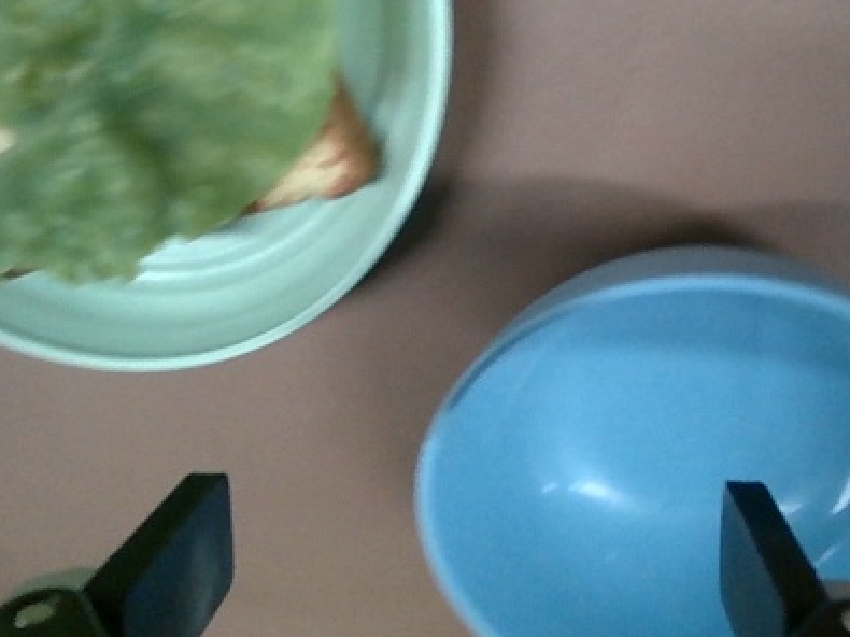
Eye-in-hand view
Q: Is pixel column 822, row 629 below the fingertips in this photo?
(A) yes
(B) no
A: A
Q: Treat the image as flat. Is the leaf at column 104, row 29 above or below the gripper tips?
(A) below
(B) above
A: B
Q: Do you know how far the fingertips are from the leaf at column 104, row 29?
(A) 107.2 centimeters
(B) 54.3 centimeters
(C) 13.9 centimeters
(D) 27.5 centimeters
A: C
